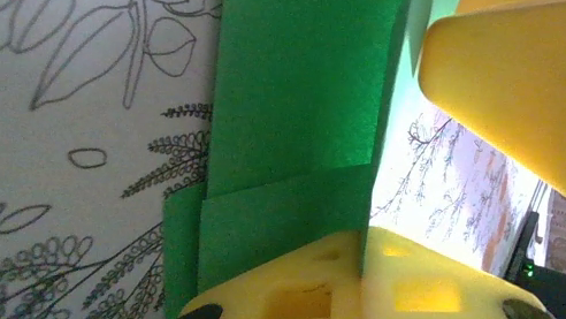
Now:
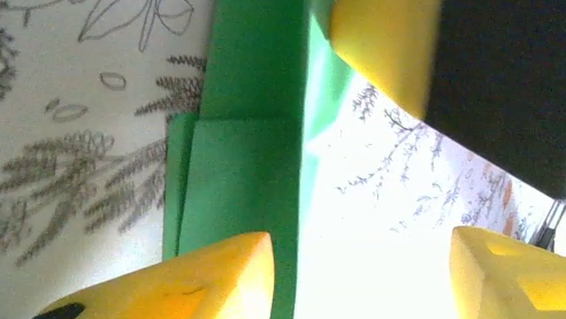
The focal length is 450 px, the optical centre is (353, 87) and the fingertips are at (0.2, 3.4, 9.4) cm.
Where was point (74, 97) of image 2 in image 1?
[28, 194]
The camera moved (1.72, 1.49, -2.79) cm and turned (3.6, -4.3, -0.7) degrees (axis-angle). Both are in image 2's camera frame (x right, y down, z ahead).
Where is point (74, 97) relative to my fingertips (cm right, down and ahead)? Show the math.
Same point in image 1: (28, 194)
Lens distortion: small
Without the rotation = (28, 194) rotated by (-3.6, 4.3, 0.7) degrees = (71, 215)
Disparity in y = 215 - 97 = 118 px
Pixels from centre = 215 - 87 = 128 px
Depth = (focal length * move down - pixels from centre * move ahead) / disparity = (450 * 1.49 - 128 * (-2.79)) / 118 = (670.5 - (-357.12)) / 118 = 1027.62 / 118 = 8.7 cm
Right of the camera = (x - centre x) * depth / focal length = (74 - 353) * 8.7 / 450 = -5.4 cm
Down from the camera = (y - centre y) * depth / focal length = (97 - 87) * 8.7 / 450 = 0.2 cm
From the fingertips = (right, down, depth) - fingertips = (-5.4, 0.2, 8.7) - (0.2, 3.4, 9.4) = (-5.6, -3.2, -0.7) cm
Would closing now pinch that exact spot? no
